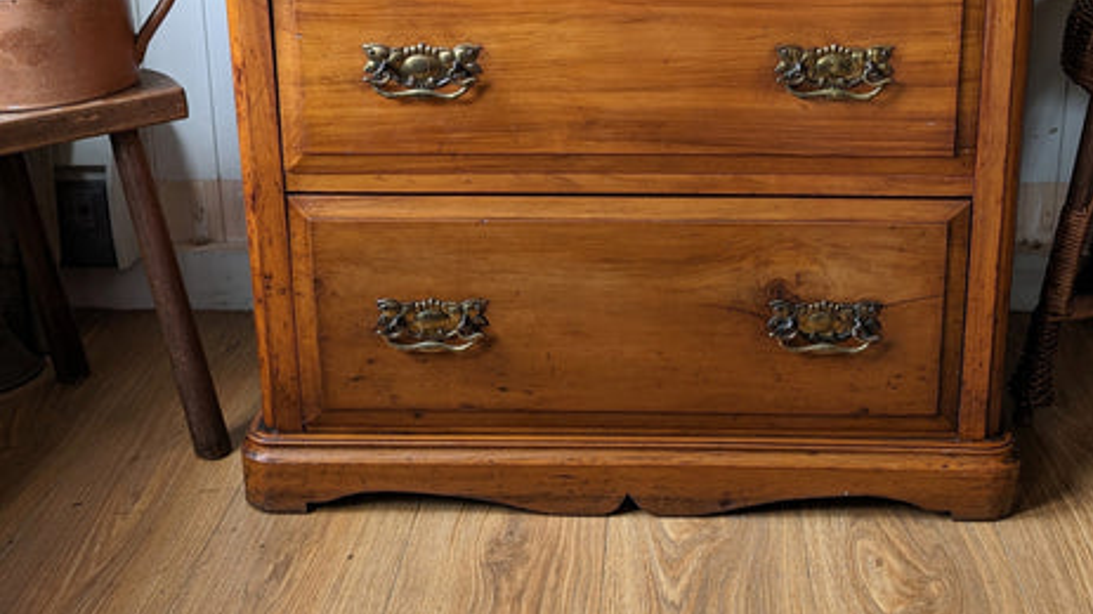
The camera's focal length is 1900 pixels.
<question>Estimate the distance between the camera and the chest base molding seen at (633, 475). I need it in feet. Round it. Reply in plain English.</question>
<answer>Around 7 feet.</answer>
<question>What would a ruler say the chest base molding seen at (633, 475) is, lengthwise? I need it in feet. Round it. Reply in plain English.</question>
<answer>Roughly 3 feet.</answer>
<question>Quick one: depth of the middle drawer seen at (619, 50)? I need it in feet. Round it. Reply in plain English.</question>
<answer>7 feet or so.</answer>
